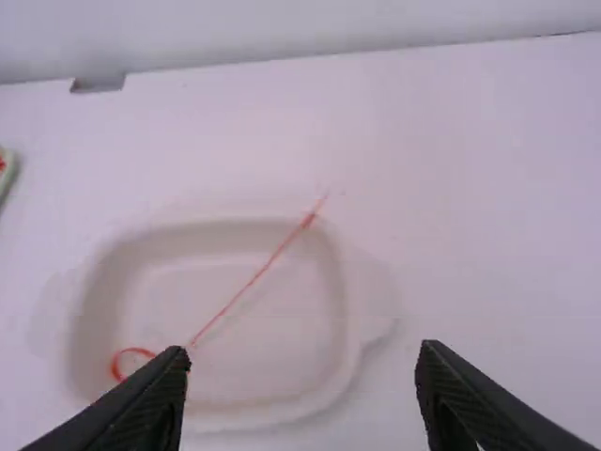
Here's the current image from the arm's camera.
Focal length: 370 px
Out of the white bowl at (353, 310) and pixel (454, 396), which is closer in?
pixel (454, 396)
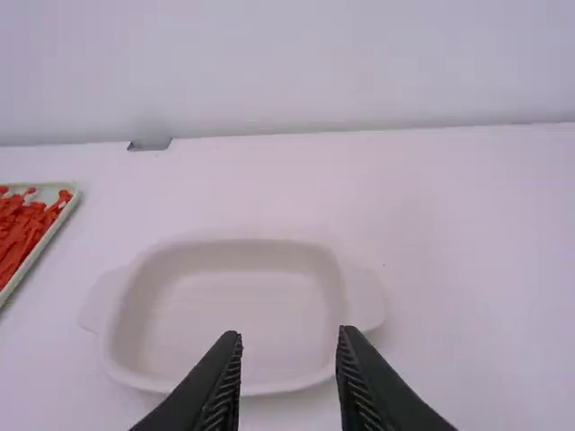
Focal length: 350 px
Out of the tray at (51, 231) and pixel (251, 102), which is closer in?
the tray at (51, 231)
